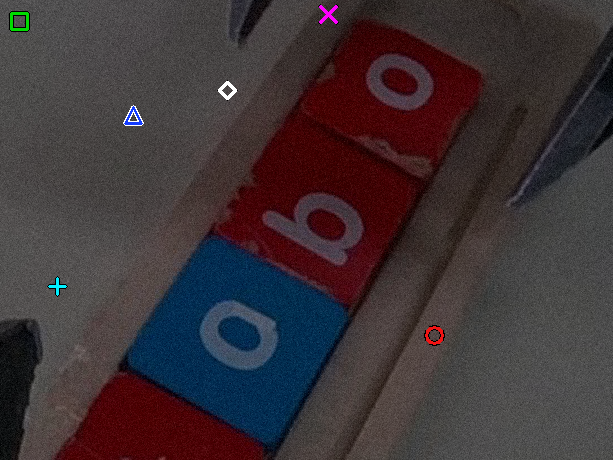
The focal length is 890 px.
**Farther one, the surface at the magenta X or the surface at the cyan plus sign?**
Of the surface at the magenta X and the surface at the cyan plus sign, the one sitting further away is the surface at the magenta X.

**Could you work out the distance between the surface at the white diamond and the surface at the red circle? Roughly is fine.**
The straight-line distance between the surface at the white diamond and the surface at the red circle is 0.07 meters.

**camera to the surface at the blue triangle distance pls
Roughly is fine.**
The camera is separated from the surface at the blue triangle by 0.19 meters.

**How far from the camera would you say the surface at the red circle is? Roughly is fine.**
From the viewpoint of this photo, the surface at the red circle is 0.18 meters away.

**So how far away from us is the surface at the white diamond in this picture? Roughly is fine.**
The depth of the surface at the white diamond is 0.20 meters.

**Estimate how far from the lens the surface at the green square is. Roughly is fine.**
The surface at the green square appears at a camera distance of 0.20 meters.

